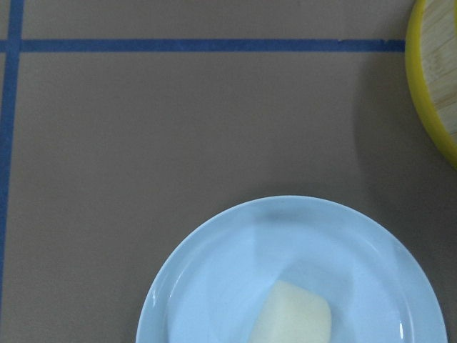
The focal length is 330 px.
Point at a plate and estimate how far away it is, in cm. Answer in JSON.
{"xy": [311, 243], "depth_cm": 21.7}
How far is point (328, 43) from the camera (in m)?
0.24
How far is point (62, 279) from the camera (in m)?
0.22
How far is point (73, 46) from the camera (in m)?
0.24
